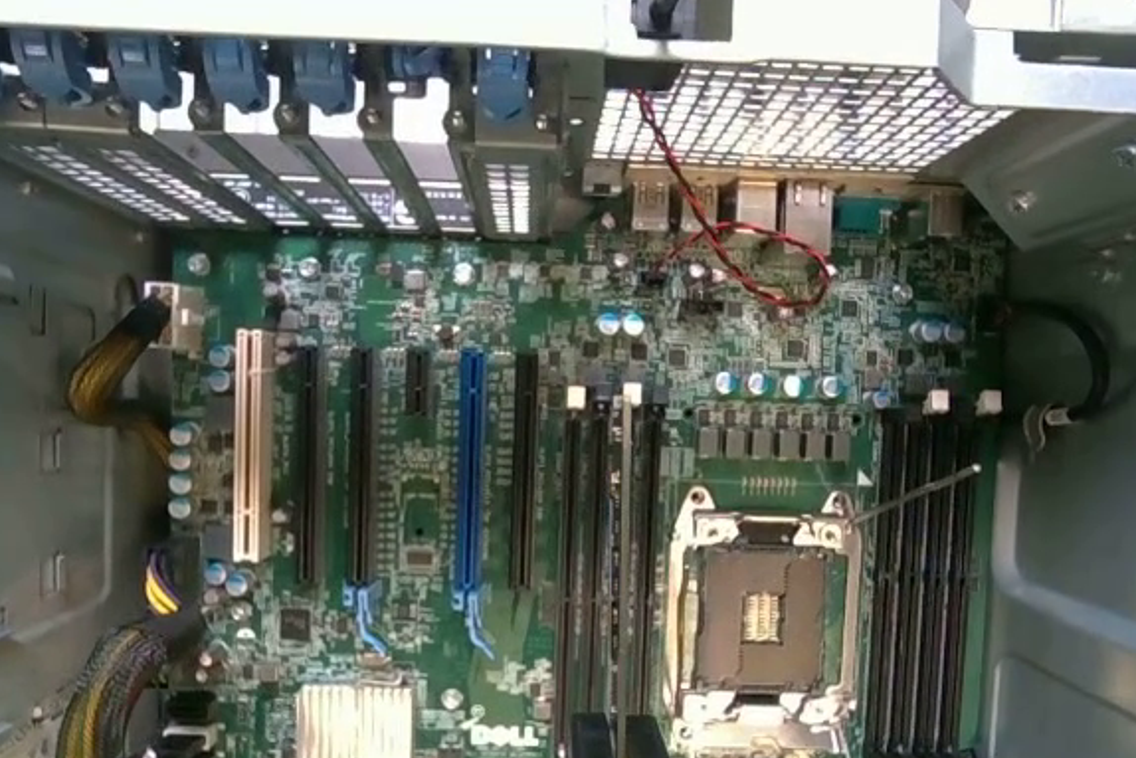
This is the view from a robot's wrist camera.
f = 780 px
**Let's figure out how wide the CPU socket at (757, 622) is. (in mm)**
76

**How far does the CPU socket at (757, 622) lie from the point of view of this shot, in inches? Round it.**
12

